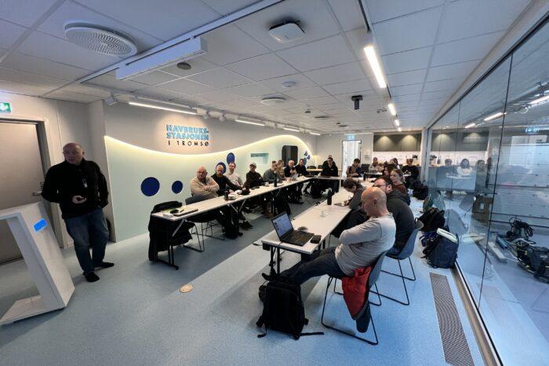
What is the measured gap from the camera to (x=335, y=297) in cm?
263

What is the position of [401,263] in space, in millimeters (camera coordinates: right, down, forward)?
(2064, 1302, 3463)

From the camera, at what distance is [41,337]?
6.92 ft

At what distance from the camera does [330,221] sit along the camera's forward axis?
3.06 m

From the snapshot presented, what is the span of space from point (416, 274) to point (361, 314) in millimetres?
1883

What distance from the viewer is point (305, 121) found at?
7625 millimetres

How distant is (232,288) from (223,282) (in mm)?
218

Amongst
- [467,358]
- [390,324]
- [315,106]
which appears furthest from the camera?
[315,106]

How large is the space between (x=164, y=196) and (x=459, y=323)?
5.56 meters

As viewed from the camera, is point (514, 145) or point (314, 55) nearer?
point (314, 55)

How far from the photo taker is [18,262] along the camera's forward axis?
3.58 m

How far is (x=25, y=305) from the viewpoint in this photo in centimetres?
244

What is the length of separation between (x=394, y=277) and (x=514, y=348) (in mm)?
1197

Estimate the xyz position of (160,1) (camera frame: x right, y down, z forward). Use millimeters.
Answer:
(-773, -1225, 1448)

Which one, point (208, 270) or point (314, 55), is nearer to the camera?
point (314, 55)

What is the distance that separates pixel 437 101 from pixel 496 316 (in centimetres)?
435

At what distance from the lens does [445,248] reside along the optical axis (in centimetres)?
325

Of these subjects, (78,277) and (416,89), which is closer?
(78,277)

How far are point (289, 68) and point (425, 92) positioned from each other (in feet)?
9.77

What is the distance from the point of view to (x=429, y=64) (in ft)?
8.84

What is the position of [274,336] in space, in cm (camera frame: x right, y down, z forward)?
(0, 149, 208)

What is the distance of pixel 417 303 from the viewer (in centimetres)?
252

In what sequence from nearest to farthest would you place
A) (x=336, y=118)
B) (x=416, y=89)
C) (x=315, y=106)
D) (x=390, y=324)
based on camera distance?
1. (x=390, y=324)
2. (x=416, y=89)
3. (x=315, y=106)
4. (x=336, y=118)
